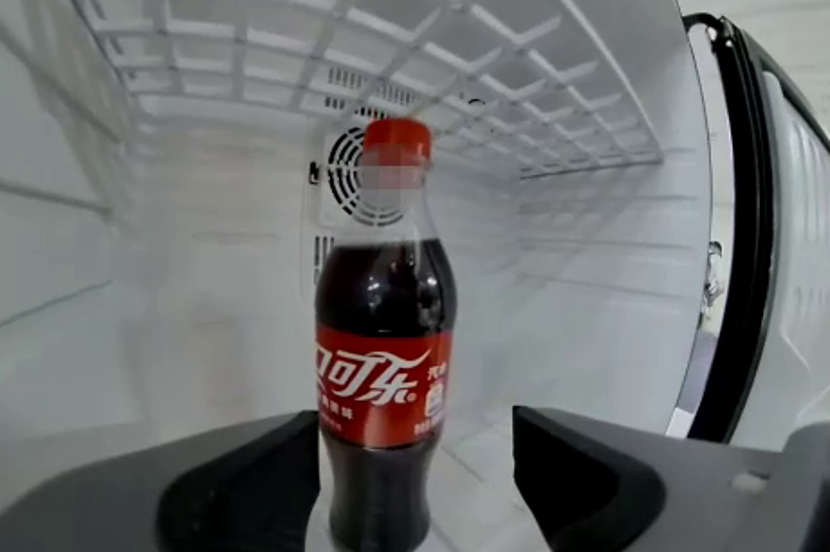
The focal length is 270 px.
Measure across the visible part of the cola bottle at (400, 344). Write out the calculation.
Actual span ≈ 4.8 cm
Endpoints: (318, 344), (450, 344)
Apparent span = 450 − 318 = 132 px
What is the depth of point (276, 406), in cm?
18.7
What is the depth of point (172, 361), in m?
0.144
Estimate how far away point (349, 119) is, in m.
0.176
